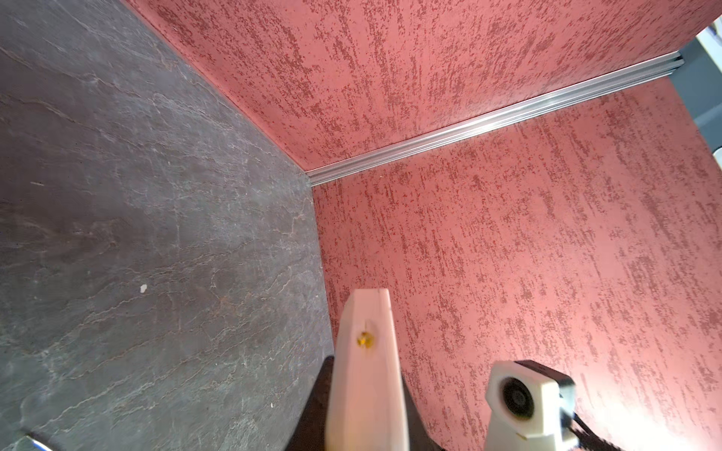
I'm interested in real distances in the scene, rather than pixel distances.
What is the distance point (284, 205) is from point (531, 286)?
59.3 cm

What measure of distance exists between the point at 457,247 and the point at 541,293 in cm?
20.6

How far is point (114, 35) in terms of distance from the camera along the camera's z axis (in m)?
0.252

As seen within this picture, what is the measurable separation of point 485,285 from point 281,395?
50.2 centimetres

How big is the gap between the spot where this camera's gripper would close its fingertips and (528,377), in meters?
0.123

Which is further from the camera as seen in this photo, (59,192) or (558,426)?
(59,192)

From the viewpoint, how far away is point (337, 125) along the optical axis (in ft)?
1.907

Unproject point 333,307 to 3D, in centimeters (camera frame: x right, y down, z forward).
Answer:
(-6.7, 21.4, 70.0)

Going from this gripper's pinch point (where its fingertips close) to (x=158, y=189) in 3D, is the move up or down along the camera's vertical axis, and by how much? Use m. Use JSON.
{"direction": "up", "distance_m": 0.084}

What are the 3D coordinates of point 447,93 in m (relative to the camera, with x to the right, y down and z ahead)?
(0.195, -0.267, 0.555)

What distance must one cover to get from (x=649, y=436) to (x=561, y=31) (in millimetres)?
754

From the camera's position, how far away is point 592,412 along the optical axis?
0.532 m

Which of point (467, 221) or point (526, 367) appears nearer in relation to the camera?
point (526, 367)

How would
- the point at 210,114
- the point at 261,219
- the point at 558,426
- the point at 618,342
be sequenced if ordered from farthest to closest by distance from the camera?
1. the point at 618,342
2. the point at 261,219
3. the point at 210,114
4. the point at 558,426

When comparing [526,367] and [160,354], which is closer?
[526,367]

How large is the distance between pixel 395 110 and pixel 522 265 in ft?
1.506

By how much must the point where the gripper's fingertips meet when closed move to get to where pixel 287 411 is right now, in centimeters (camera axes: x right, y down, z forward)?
(-10.5, 21.4, 28.9)

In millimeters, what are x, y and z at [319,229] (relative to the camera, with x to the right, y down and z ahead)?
(-116, 16, 759)

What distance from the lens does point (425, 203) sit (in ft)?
2.283

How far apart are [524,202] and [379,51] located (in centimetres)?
49.0

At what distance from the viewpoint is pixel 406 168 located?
2.386 feet

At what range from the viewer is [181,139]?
30.5 cm

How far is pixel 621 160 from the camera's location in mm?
605

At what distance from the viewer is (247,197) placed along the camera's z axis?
1.350 ft

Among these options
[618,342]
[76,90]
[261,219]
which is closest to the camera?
[76,90]

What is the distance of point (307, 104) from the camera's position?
500 millimetres

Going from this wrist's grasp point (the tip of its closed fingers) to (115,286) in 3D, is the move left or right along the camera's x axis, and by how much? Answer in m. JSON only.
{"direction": "left", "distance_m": 0.195}
